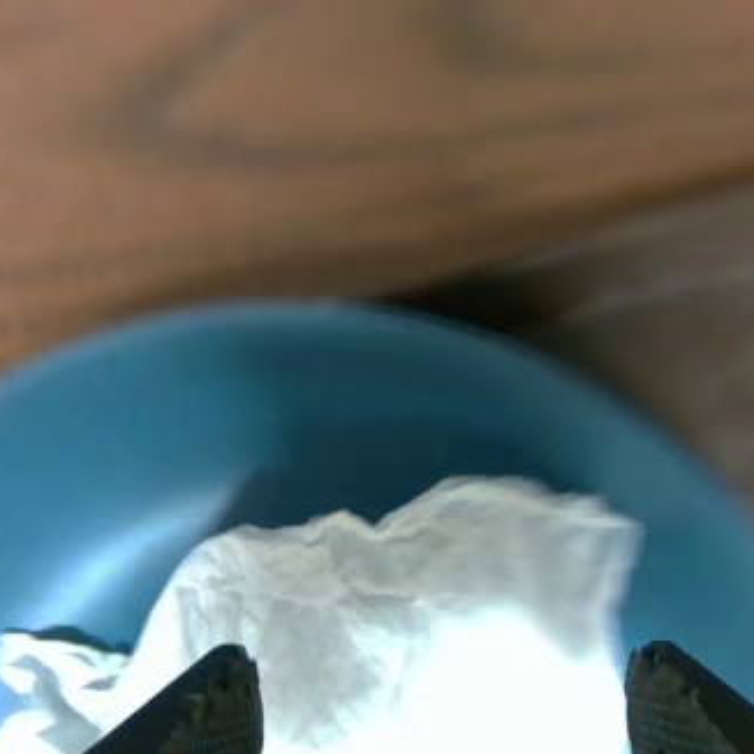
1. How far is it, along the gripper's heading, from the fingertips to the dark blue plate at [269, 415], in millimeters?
About 66 millimeters.
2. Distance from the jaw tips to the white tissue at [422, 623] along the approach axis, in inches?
1.4 inches forward.
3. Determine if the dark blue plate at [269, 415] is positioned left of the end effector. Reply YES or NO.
YES
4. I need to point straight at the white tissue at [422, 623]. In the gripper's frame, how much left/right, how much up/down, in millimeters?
2 millimeters left; 22 millimeters down.
